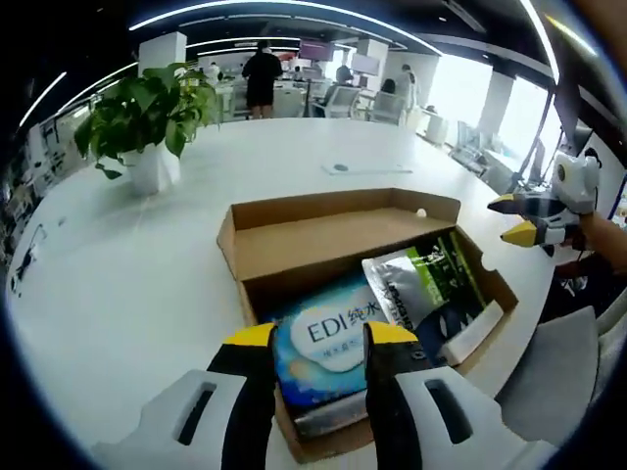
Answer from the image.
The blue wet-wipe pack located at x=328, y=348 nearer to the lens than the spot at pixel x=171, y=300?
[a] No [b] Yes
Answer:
[b]
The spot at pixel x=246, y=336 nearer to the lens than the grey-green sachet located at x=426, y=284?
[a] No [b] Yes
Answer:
[b]
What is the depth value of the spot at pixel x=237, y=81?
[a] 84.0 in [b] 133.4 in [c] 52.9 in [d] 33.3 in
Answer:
[a]
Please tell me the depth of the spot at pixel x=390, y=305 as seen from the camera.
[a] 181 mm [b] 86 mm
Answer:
[a]
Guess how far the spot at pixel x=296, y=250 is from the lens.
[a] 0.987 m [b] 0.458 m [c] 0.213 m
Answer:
[c]
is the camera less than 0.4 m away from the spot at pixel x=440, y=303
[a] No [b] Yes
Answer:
[b]
